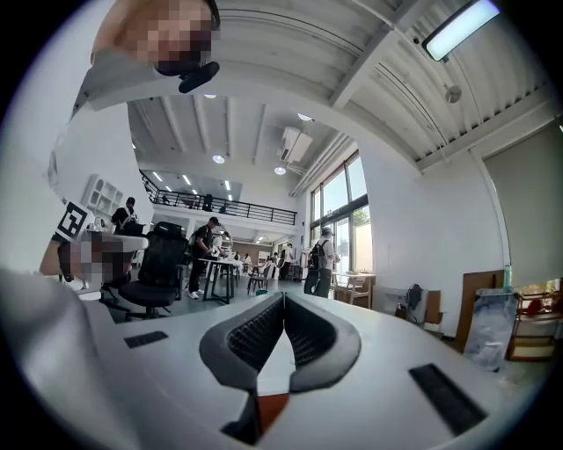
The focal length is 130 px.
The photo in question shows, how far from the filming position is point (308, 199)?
7010 millimetres

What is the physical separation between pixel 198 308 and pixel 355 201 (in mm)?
4840

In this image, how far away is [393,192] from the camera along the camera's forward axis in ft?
7.842

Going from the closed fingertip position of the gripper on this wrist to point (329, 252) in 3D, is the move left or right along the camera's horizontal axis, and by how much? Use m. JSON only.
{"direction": "right", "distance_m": 0.844}

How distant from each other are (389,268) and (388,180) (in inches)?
77.58

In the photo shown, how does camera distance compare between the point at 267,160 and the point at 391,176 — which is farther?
the point at 267,160

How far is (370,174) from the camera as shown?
303.6 cm

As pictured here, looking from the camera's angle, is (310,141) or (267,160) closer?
(310,141)

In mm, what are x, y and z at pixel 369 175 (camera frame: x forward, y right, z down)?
(3071, 2299, -1392)

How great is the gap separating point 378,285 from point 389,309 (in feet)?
1.917

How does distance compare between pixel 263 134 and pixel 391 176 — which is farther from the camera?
pixel 263 134

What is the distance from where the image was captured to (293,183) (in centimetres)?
808.7

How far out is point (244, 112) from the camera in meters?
4.515

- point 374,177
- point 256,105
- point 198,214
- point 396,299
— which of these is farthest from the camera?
point 198,214

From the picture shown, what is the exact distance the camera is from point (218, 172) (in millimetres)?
7025

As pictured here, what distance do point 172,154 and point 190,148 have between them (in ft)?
4.262

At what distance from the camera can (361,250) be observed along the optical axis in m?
3.547

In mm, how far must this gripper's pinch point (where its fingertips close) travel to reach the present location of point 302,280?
6635

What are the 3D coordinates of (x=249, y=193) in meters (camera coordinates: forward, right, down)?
(7.384, -1.990, -1.922)

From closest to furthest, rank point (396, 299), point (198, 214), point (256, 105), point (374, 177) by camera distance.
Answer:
1. point (396, 299)
2. point (374, 177)
3. point (256, 105)
4. point (198, 214)

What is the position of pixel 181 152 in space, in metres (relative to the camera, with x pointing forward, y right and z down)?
(6.404, -6.349, -4.646)

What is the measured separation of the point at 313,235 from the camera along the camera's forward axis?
6.444 metres

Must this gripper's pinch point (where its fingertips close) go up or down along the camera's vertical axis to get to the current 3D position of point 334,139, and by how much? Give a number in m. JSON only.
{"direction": "up", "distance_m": 3.114}

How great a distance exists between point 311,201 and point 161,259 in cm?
669.2

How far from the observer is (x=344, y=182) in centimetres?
464.2

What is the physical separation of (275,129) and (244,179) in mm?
3332

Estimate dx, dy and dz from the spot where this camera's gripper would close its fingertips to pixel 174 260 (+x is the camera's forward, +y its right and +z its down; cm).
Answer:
(123.8, -134.2, 36.0)
